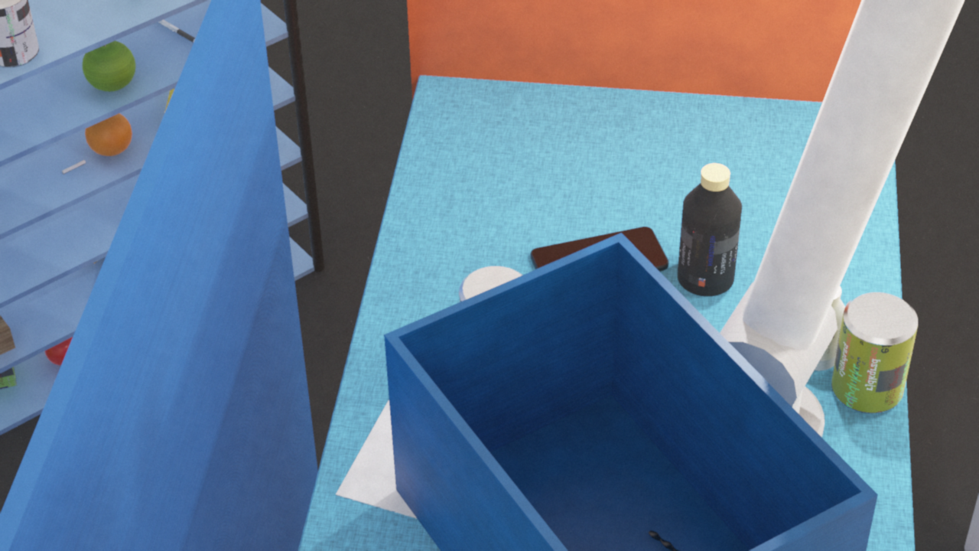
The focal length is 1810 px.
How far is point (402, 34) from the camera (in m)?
3.805
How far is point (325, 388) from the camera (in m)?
3.076
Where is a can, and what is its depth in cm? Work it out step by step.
Location: (873, 352)
Edge pixels: (862, 411), (885, 293)
Size in pixels = sqrt((885 - 862)^2 + (411 - 293)^2) = 120 px
True size: about 12.5 cm
Depth = focal length * true size / size in pixels = 1810 * 12.5 / 120 = 188.5 cm
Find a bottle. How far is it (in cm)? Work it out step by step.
Location: (710, 234)
Edge pixels: (680, 227), (739, 232)
Size in pixels = sqrt((739 - 680)^2 + (232 - 227)^2) = 59 px
True size: about 6.3 cm
Depth = focal length * true size / size in pixels = 1810 * 6.3 / 59 = 193.3 cm
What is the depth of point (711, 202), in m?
1.914
